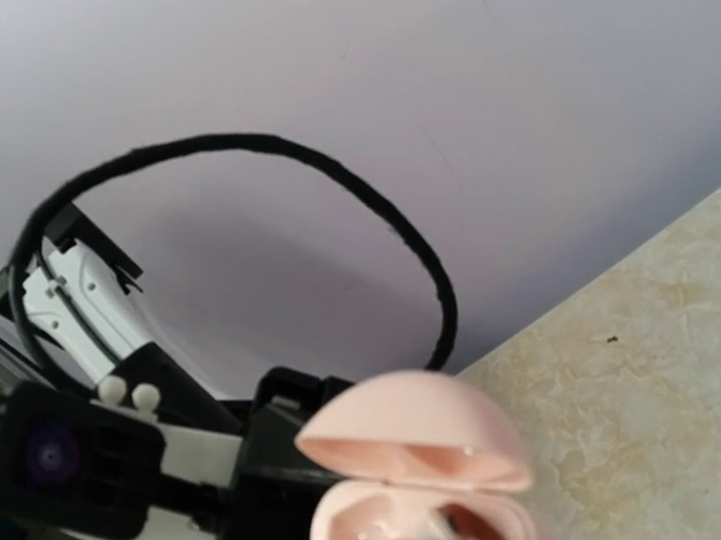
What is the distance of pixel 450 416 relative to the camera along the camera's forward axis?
0.102m

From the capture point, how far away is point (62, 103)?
0.526 metres

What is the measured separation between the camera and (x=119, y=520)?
157 mm

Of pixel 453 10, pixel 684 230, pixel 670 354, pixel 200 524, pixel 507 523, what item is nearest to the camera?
pixel 507 523

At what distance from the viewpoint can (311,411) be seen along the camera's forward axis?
207 millimetres

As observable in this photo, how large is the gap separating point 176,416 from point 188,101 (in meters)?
0.370

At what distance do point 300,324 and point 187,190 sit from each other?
0.188m

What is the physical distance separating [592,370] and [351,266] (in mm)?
258

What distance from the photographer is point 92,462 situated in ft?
0.514

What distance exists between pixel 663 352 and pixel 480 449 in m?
0.481

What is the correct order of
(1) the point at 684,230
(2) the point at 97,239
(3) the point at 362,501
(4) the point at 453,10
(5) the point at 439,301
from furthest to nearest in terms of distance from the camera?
(5) the point at 439,301 > (1) the point at 684,230 > (4) the point at 453,10 > (2) the point at 97,239 > (3) the point at 362,501

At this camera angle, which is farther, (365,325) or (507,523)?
(365,325)

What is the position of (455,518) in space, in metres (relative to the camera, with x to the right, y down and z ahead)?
(0.016, 0.042, 0.101)

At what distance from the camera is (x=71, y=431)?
0.508 feet

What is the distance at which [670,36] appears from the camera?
0.579 metres

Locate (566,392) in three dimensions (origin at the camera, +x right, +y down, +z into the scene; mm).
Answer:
(187, 111, 549)

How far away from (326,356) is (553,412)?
26.0 cm

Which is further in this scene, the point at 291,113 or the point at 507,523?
the point at 291,113

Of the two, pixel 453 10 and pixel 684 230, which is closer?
pixel 453 10

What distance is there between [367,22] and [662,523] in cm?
47.1

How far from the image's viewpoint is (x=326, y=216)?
2.019 ft

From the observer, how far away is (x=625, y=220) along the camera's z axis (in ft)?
2.192

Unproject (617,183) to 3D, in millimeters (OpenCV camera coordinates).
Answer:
(277, -93, 646)
